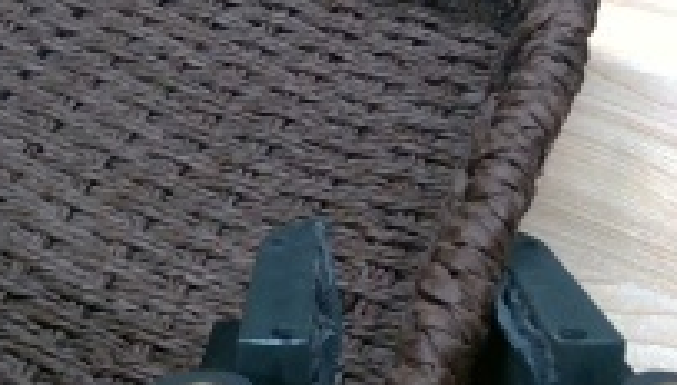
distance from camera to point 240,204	23.8 cm
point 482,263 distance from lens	9.1 cm
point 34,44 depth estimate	28.8 cm
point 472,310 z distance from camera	8.7 cm
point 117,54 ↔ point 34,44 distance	3.5 cm
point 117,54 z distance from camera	28.3 cm
